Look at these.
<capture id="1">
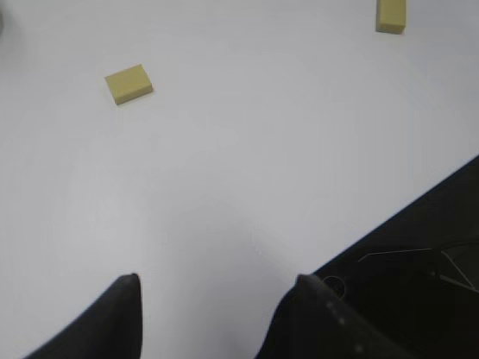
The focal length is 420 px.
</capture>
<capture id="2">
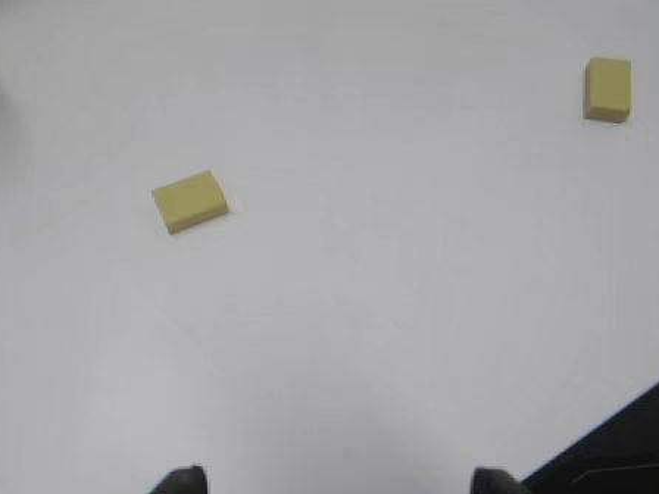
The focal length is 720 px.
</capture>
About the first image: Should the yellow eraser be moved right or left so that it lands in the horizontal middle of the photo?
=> right
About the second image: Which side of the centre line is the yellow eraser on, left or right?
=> left
